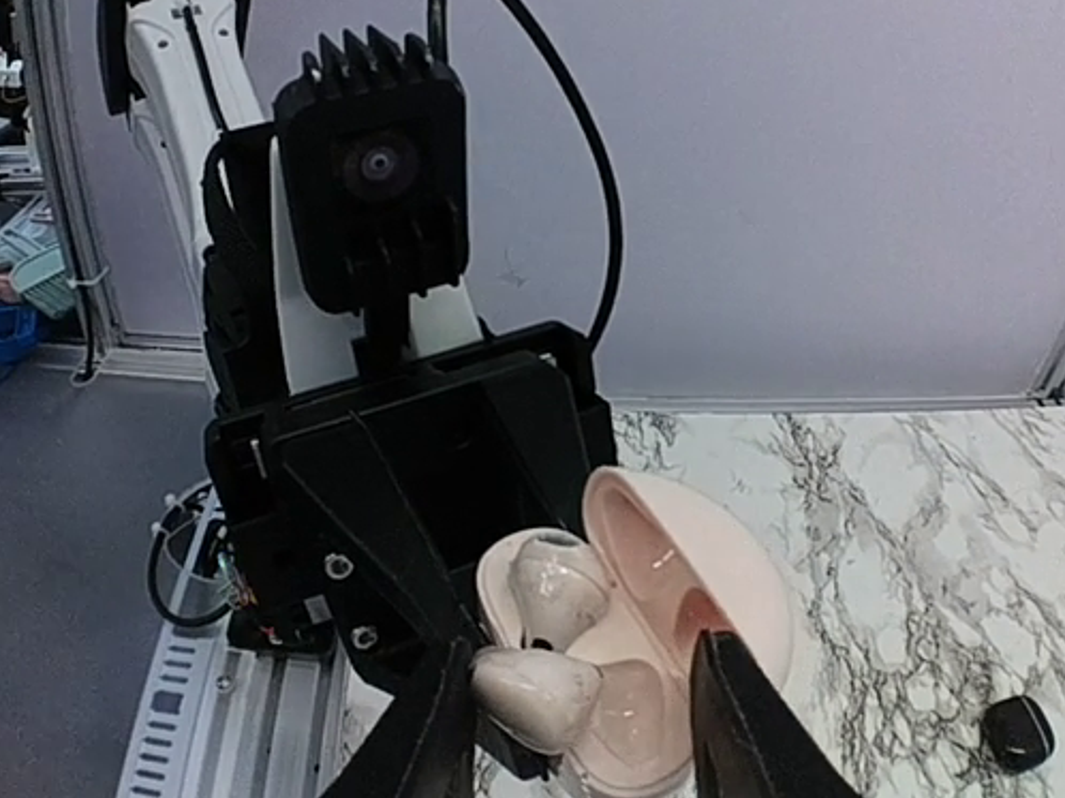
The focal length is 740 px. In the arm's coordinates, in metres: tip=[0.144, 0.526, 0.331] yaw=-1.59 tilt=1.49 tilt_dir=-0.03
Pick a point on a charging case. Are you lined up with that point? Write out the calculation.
Charging case: at (687, 570)
Spot straight below the gripper: (589, 670)
Error right in the picture ≈ 0.013 m
Error up in the picture ≈ 0.011 m
Picture right, in the arm's axes = (cos(yaw), sin(yaw)) = (cos(-1.59), sin(-1.59)) = (-0.019, -1.000)
Picture up, in the arm's axes = (-sin(yaw), cos(yaw)) = (1.000, -0.019)
Move = error right × picture right + error up × picture up = 0.013 × (-0.019, -1.000) + 0.011 × (1.000, -0.019) = (0.011, -0.013) m
New position = tip + move = (0.144, 0.526) + (0.011, -0.013) = (0.155, 0.513) m
Distance to move = √(0.011² + (-0.013)²) = 0.017 m
Lined up (within 0.02 m)? 0.017 < 0.02, so yes
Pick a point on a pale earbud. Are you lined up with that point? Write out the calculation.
Pale earbud: at (559, 580)
Spot straight below the gripper: (589, 670)
Error right in the picture ≈ -0.005 m
Error up in the picture ≈ 0.013 m
Picture right, in the arm's axes = (cos(yaw), sin(yaw)) = (cos(-1.59), sin(-1.59)) = (-0.019, -1.000)
Picture up, in the arm's axes = (-sin(yaw), cos(yaw)) = (1.000, -0.019)
Move = error right × picture right + error up × picture up = -0.005 × (-0.019, -1.000) + 0.013 × (1.000, -0.019) = (0.013, 0.005) m
New position = tip + move = (0.144, 0.526) + (0.013, 0.005) = (0.157, 0.531) m
Distance to move = √(0.013² + 0.005²) = 0.014 m
Lined up (within 0.02 m)? 0.014 < 0.02, so yes
